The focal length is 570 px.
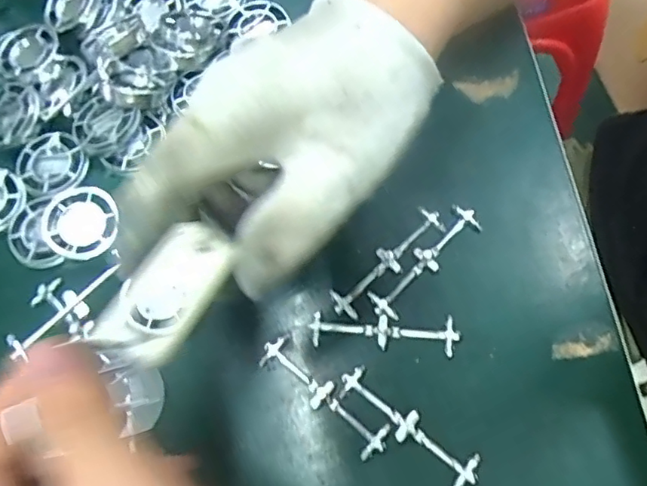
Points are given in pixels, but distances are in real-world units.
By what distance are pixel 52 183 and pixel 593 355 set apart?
294mm

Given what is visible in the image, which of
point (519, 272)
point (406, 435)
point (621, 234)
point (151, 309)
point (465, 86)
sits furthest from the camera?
point (621, 234)

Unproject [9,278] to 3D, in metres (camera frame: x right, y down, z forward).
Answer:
(-0.167, 0.019, 0.304)

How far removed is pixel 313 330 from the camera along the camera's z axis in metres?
0.280

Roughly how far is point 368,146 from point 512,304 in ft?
0.413

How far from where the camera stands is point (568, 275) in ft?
0.935

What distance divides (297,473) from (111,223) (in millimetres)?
158

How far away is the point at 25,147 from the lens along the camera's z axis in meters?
0.326

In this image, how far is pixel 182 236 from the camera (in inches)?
8.39

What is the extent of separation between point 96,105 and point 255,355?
0.169 m

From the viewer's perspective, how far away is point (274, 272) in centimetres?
19.7

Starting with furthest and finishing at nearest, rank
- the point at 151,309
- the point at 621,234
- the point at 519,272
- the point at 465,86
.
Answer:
the point at 621,234 → the point at 465,86 → the point at 519,272 → the point at 151,309

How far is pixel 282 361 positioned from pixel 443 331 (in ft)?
0.259

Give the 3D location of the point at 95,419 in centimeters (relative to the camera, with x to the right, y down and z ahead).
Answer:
(-6.3, 4.9, 15.9)

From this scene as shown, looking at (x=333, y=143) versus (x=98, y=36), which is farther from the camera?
(x=98, y=36)

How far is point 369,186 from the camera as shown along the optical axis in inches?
8.22

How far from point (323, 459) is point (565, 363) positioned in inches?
4.77

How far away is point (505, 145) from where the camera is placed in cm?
31.2

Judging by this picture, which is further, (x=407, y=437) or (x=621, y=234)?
(x=621, y=234)

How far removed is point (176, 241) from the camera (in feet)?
0.696

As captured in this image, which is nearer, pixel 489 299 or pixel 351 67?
pixel 351 67

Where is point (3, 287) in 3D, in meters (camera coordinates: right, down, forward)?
(-0.170, 0.024, 0.303)

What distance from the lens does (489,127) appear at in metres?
0.316
